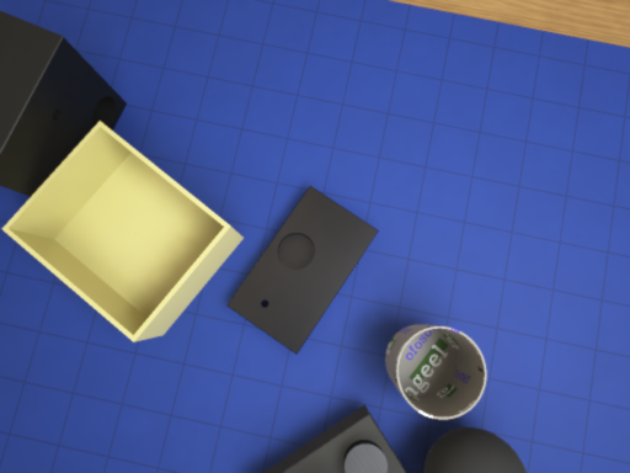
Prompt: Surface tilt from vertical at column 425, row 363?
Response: 90 deg.

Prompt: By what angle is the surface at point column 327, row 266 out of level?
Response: 0 deg.

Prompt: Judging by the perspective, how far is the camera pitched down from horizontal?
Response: 82 deg.

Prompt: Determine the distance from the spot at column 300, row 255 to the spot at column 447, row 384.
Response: 147 millimeters.

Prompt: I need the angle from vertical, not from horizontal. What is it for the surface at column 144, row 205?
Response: 90 deg.

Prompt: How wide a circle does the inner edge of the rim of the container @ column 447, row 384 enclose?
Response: 55 millimeters.

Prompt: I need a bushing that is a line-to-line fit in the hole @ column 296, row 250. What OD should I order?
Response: 28 millimeters.

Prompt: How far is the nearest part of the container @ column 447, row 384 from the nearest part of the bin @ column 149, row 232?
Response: 138 millimeters.

